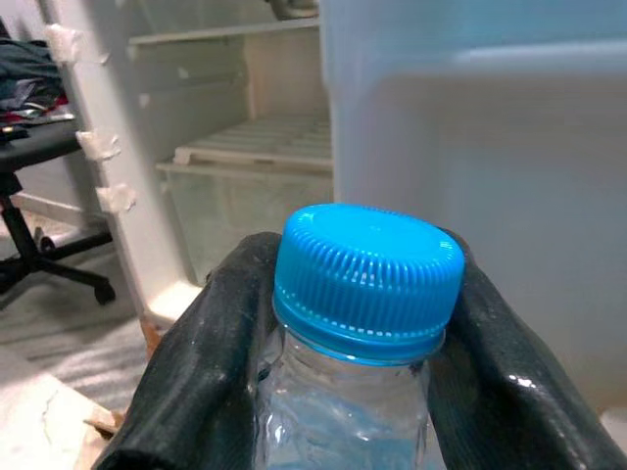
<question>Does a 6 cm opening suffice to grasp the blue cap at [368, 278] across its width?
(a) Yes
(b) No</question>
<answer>(a) Yes</answer>
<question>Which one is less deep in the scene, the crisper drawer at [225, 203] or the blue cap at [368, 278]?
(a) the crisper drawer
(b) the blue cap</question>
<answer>(b) the blue cap</answer>
